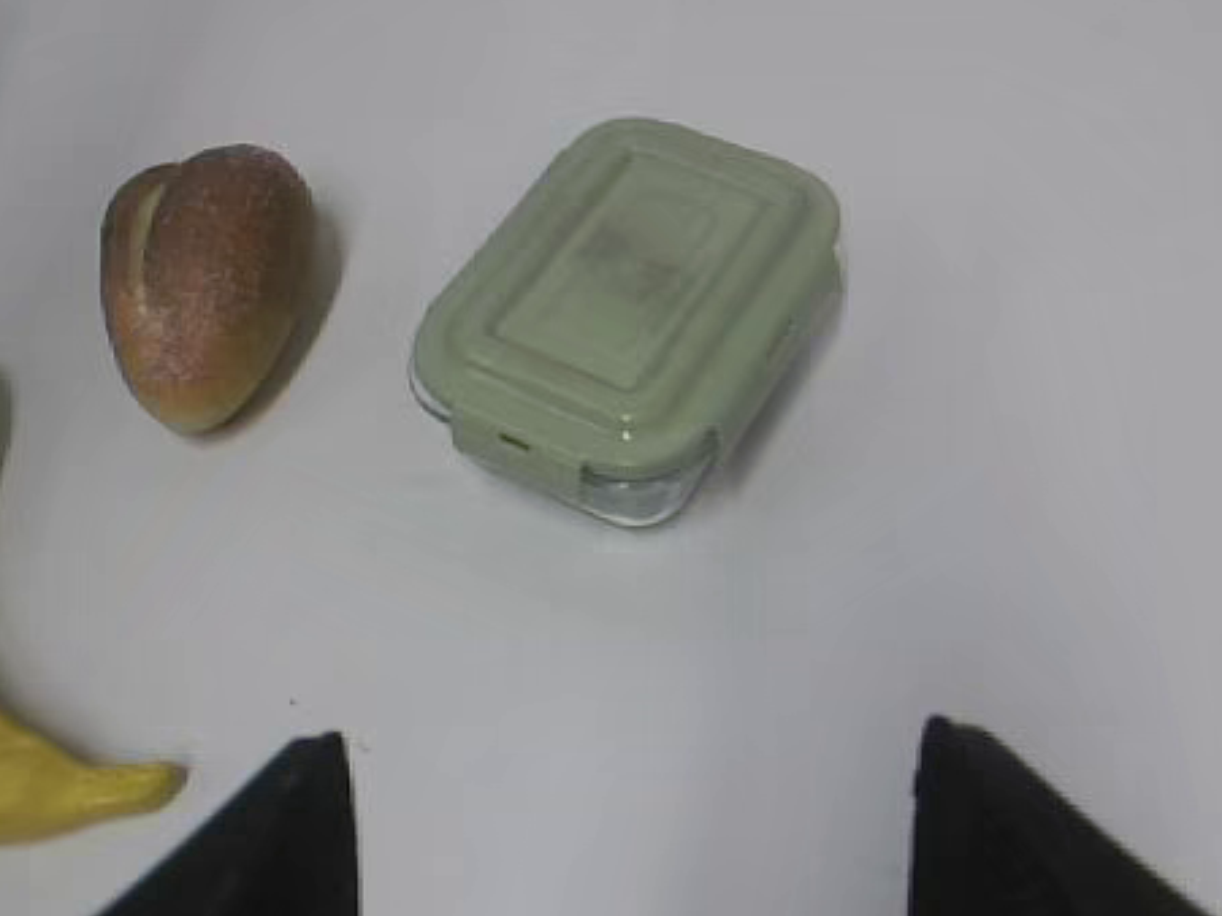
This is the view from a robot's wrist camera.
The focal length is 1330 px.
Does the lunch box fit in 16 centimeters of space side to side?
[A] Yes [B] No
A
